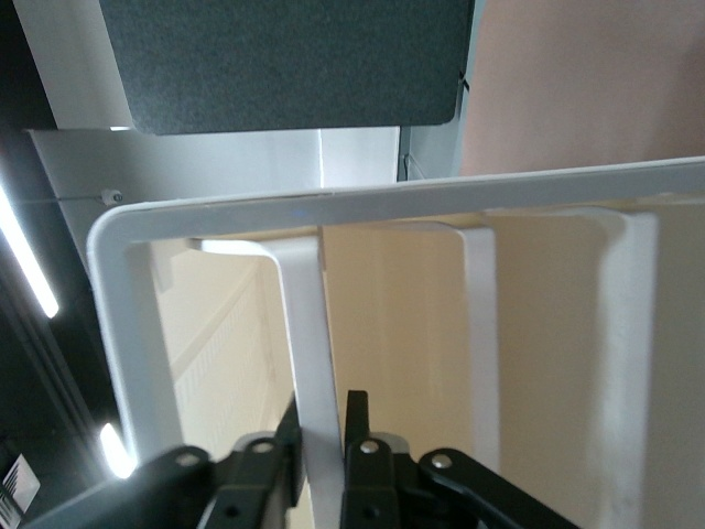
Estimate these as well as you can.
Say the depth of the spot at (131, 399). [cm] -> About 15.2 cm.
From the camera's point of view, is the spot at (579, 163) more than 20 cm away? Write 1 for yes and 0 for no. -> 1
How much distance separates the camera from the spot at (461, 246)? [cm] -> About 16.9 cm.
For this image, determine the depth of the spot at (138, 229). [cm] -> About 14.3 cm.
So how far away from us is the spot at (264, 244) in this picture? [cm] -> About 14.8 cm.
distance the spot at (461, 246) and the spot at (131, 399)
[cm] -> About 13.5 cm.
